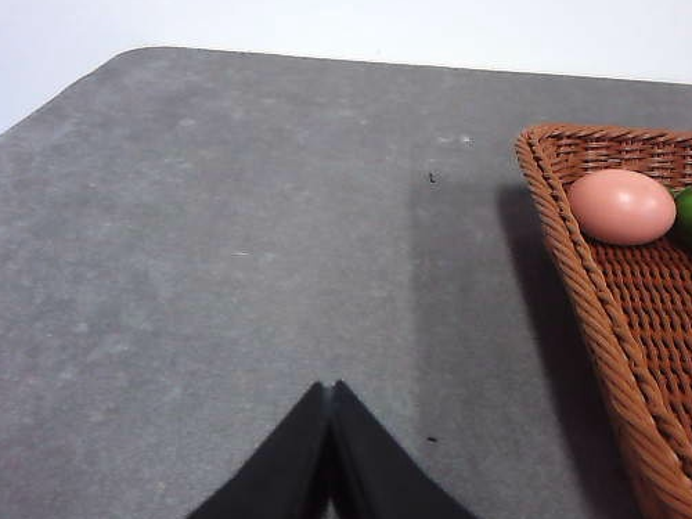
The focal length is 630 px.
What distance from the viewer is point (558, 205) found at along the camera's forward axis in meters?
0.31

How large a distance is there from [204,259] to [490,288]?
0.550 ft

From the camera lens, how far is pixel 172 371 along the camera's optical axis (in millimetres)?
293

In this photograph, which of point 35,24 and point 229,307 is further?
point 35,24

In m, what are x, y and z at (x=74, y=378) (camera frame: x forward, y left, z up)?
(0.286, 0.124, -0.054)

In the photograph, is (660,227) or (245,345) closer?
(245,345)

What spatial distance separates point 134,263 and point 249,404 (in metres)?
0.13

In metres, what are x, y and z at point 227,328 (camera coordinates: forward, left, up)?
(0.321, 0.061, -0.035)

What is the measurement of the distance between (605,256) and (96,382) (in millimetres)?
283

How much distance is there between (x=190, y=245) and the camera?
38.1 centimetres

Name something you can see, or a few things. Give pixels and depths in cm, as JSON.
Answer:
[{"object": "basket", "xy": [597, 317], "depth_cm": 24.1}, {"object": "egg", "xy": [620, 206], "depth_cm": 36.1}]

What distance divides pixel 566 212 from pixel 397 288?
10.0 cm

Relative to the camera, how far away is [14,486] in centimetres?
23.9

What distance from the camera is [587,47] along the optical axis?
2.244 ft

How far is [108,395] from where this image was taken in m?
0.28

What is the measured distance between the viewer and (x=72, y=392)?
0.28 meters

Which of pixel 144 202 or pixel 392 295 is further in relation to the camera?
pixel 144 202

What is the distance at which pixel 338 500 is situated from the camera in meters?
0.11
